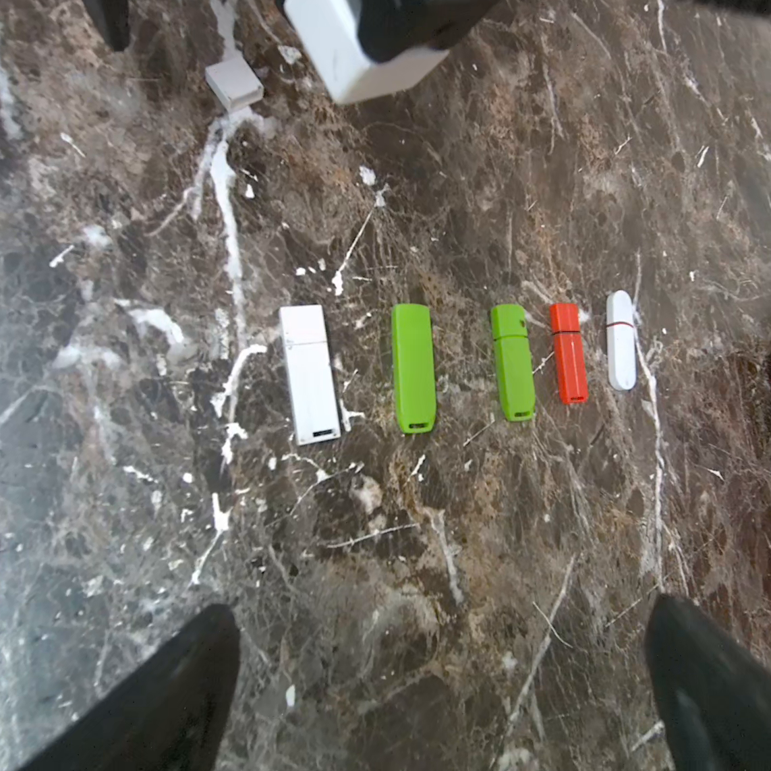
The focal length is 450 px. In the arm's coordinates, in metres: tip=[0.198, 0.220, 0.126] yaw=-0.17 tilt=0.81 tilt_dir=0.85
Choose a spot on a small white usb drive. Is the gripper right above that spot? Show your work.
Small white usb drive: pixel (316, 415)
Going straight down, the gripper lands at: (320, 540)
Offset right in the image ≈ -0.007 m
Offset up in the image ≈ 0.049 m
Image right, in the arm's axes = (cos(yaw), sin(yaw)) = (cos(-0.17), sin(-0.17)) = (0.986, -0.169)
Image up, in the arm's axes = (-sin(yaw), cos(yaw)) = (0.169, 0.986)
Move = offset right · image right + offset up · image up = -0.007 · (0.986, -0.169) + 0.049 · (0.169, 0.986) = (0.001, 0.049) m
New position = tip + move = (0.198, 0.220) + (0.001, 0.049) = (0.199, 0.269) m
Length of the move = √(0.001² + 0.049²) = 0.049 m
Lined up (within 0.02 m)? 0.049 ≥ 0.02, so no
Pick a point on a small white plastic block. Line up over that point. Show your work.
Small white plastic block: pixel (235, 84)
Going straight down, the gripper lands at: (320, 540)
Offset right in the image ≈ -0.052 m
Offset up in the image ≈ 0.186 m
Image right, in the arm's axes = (cos(yaw), sin(yaw)) = (cos(-0.17), sin(-0.17)) = (0.986, -0.169)
Image up, in the arm's axes = (-sin(yaw), cos(yaw)) = (0.169, 0.986)
Move = offset right · image right + offset up · image up = -0.052 · (0.986, -0.169) + 0.186 · (0.169, 0.986) = (-0.020, 0.192) m
New position = tip + move = (0.198, 0.220) + (-0.020, 0.192) = (0.178, 0.412) m
Length of the move = √((-0.020)² + 0.192²) = 0.193 m
Lined up before the move (within 0.02 m)? 0.193 ≥ 0.02, so no
